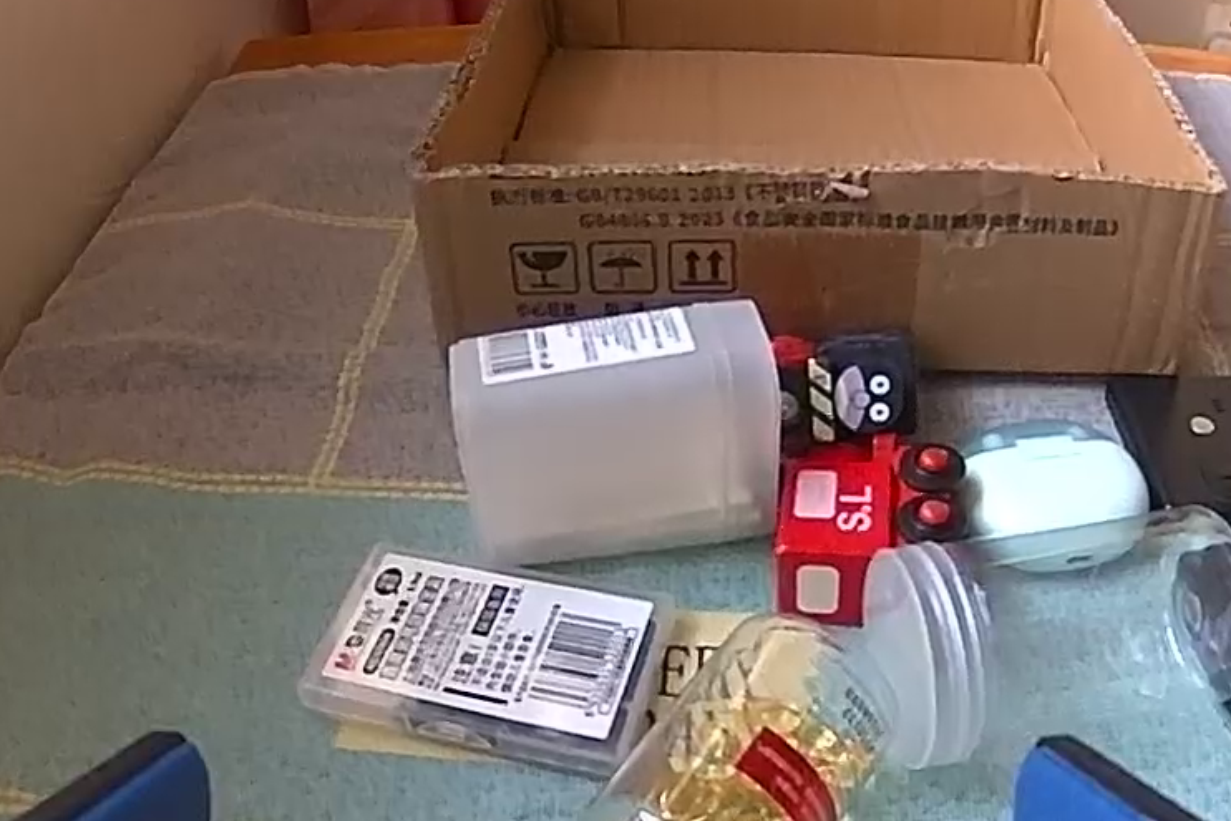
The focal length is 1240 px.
### A card covers exactly one half of the image, left or right. Which half must it be if the part of the cardboard box @ (836, 128) is showing?
Left.

### Is the cardboard box @ (836, 128) neither left of the centre nor in the exact middle of the photo?
Yes.

